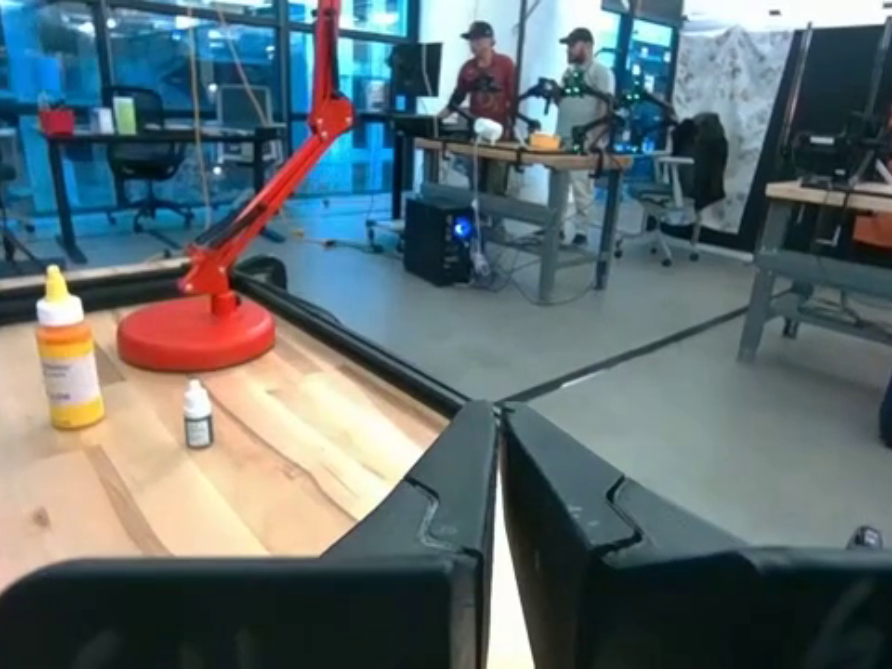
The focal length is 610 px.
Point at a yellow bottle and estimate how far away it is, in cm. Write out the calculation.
Location: (64, 333)
Opposite edges: (51, 266), (80, 427)
Size in the image = √((80 - 51)² + (427 - 266)²) = 164 px
Actual size ≈ 11.9 cm
Distance from the camera = focal length · actual size / size in the image = 610 · 11.9 / 164 = 44.3 cm
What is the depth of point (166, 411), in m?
0.480
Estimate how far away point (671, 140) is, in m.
3.733
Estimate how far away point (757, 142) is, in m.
3.545
